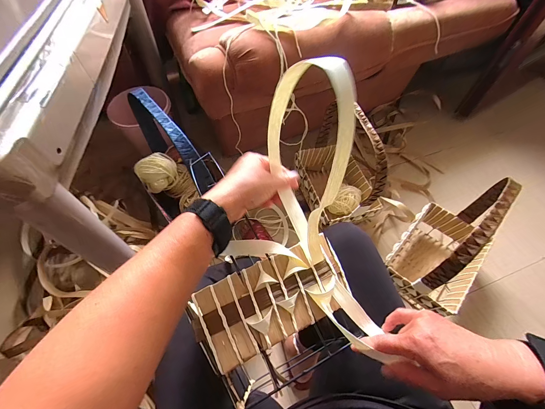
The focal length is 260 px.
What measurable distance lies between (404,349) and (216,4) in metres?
1.27

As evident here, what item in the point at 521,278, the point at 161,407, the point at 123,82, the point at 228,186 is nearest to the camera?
the point at 228,186

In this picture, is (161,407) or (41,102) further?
(161,407)

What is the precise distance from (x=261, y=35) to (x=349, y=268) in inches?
28.89

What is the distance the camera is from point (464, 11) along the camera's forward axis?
3.533 feet

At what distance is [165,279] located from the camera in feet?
0.74

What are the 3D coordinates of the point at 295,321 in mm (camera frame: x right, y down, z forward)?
(31, 153, 341)

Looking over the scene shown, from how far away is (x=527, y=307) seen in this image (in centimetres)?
98.5

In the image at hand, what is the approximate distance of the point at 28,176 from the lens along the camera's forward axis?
0.33 meters

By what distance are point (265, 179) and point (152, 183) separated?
2.734 feet

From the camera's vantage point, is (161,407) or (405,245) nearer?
(161,407)

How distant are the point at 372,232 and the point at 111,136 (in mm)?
1195

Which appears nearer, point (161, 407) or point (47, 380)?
point (47, 380)

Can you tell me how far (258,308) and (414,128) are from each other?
140.8 centimetres

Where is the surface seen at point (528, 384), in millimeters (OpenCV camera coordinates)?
(232, 163, 236)

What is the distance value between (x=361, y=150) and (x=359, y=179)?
26.0cm

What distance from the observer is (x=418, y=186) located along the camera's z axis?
118.3cm

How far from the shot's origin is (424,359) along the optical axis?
0.874 ft

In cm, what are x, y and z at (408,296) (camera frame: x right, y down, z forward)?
(45.4, 30.7, 86.5)

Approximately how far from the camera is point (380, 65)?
101.6cm

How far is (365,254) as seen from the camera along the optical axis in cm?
52.5

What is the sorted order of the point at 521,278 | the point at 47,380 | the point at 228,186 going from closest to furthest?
the point at 47,380 → the point at 228,186 → the point at 521,278

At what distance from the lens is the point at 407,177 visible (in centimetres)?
126.3
